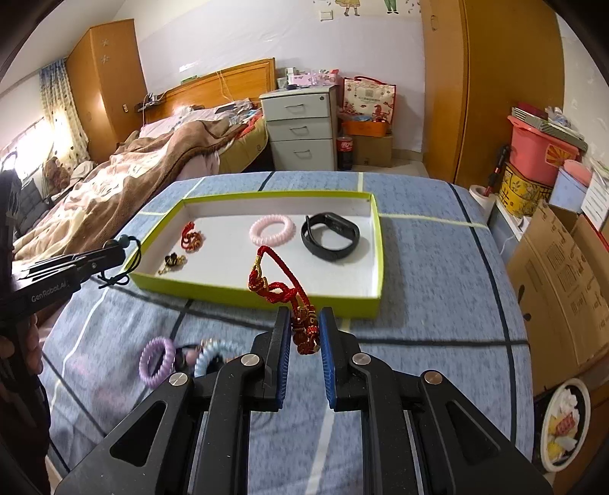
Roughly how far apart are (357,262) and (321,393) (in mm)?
131

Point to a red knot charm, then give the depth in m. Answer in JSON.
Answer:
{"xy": [191, 238], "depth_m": 0.286}

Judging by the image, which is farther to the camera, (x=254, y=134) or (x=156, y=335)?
(x=254, y=134)

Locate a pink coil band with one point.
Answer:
(272, 230)

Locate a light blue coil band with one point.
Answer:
(213, 352)

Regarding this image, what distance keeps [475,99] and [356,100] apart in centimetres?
85.6

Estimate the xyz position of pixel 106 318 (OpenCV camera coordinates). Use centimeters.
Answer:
(-24.4, 7.7, 20.7)

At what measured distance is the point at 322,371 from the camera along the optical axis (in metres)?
0.159

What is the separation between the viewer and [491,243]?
0.222 m

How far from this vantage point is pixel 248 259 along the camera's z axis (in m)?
0.251

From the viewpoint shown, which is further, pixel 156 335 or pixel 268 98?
pixel 268 98

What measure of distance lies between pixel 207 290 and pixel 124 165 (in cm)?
130.9

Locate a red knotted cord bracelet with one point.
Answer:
[284, 289]

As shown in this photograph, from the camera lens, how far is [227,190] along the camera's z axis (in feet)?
1.237

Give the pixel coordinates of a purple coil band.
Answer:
[156,360]

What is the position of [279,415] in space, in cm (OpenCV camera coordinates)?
(-1.7, 11.3, 13.7)

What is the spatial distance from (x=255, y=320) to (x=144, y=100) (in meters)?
2.493

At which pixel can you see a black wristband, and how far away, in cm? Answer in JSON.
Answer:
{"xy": [330, 236], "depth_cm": 26.2}

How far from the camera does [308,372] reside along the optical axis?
0.160m

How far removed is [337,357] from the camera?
0.250ft

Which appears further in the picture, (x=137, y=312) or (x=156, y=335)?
(x=137, y=312)

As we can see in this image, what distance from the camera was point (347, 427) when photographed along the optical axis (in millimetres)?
126

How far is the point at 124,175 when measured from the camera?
85.8cm
